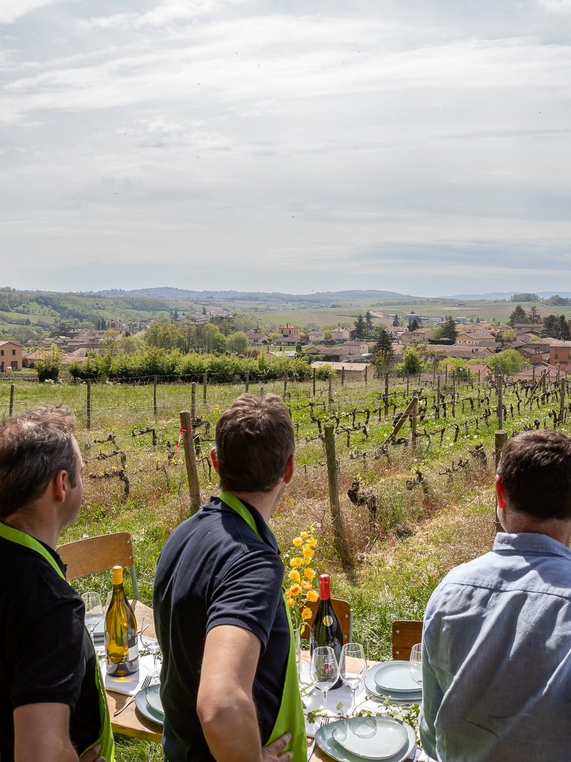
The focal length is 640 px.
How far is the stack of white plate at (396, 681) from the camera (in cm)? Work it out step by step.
Edges: (365, 685), (421, 685)
Physical size ≈ 22.0 cm
Size in the image = 421 - 365 = 56 px
Distance = focal length × physical size / size in the image = 640 × 22.0 / 56 = 251.4 cm
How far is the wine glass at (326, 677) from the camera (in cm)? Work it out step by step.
Edges: (314, 648), (325, 701)
Physical size ≈ 20.4 cm
Size in the image = √((325 - 314)² + (701 - 648)²) = 54 px
Distance = focal length × physical size / size in the image = 640 × 20.4 / 54 = 241.8 cm
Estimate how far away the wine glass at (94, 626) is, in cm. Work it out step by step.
Edges: (91, 591), (100, 653)
Physical size ≈ 30.6 cm
Size in the image = √((100 - 91)² + (653 - 591)²) = 63 px
Distance = focal length × physical size / size in the image = 640 × 30.6 / 63 = 310.9 cm
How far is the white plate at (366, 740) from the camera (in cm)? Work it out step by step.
Edges: (330, 735), (409, 740)
Physical size ≈ 27.3 cm
Size in the image = √((409 - 330)² + (740 - 735)²) = 79 px
Distance = focal length × physical size / size in the image = 640 × 27.3 / 79 = 221.2 cm
